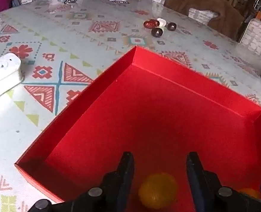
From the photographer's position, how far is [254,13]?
1873 mm

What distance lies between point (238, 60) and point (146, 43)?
290mm

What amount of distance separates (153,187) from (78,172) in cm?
6.9

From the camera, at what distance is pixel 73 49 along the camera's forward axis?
30.1 cm

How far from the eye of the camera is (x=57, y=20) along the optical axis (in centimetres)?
38.2

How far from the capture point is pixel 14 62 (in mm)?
207

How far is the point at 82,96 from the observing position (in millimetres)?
186

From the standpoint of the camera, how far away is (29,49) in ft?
0.91

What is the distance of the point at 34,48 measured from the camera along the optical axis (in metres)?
0.28

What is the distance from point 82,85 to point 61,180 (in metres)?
0.13

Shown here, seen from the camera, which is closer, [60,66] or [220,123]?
[220,123]

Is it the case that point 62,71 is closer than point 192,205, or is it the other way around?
point 192,205

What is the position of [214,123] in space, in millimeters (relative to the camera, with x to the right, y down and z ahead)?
(115, 25, 234)

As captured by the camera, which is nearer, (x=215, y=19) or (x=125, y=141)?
(x=125, y=141)

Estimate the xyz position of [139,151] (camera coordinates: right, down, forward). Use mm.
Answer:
(9, 46, 182)

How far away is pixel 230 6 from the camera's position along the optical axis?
0.72 meters

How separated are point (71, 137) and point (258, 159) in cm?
23.5
